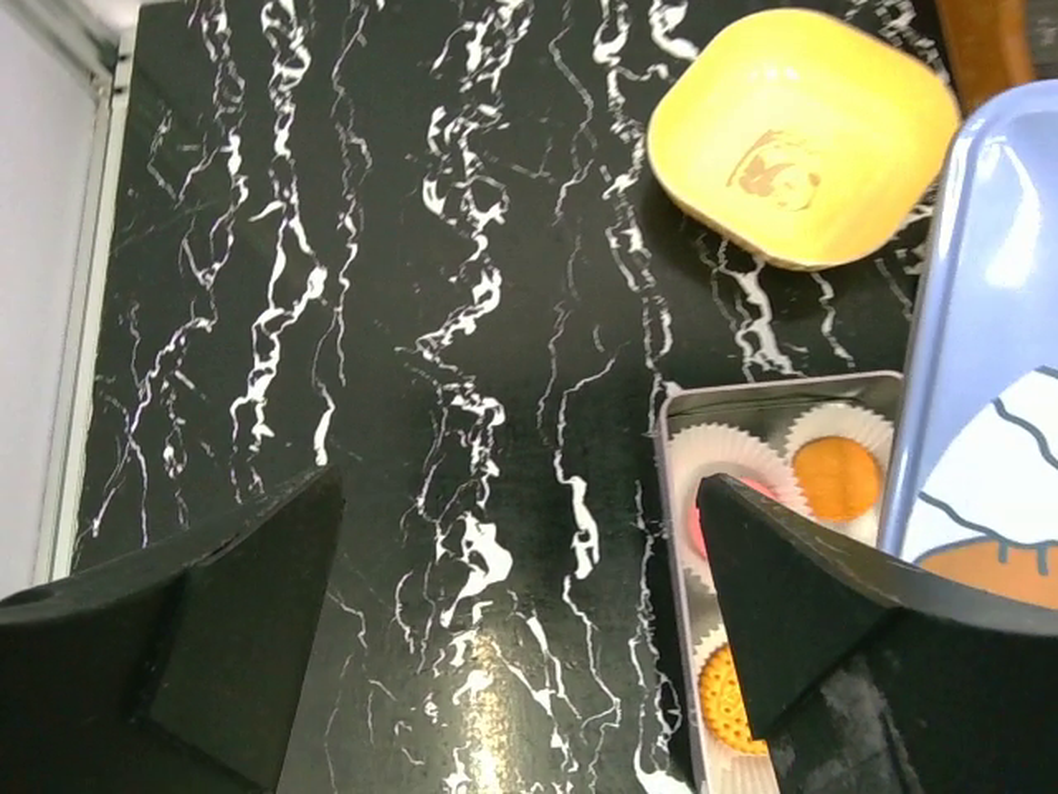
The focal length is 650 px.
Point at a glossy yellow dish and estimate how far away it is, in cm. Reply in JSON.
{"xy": [802, 134], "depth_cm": 38.0}
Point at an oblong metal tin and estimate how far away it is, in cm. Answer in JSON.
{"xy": [670, 548], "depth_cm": 30.5}
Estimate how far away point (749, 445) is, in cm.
31.1
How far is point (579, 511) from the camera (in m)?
0.34
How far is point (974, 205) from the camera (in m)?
0.12
